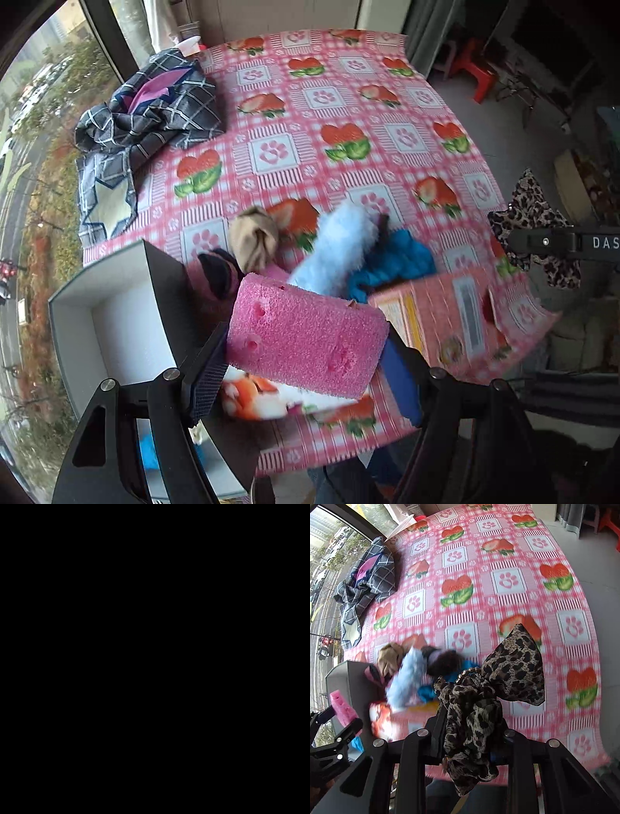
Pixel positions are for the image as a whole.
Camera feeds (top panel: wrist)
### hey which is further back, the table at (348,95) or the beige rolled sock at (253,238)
table

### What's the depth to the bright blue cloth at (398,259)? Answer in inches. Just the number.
10.8

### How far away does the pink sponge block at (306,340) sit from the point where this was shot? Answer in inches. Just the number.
3.7

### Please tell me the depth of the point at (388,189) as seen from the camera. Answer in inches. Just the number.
13.2

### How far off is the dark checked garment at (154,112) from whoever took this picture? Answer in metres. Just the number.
0.284

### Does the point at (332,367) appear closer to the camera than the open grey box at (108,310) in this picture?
Yes

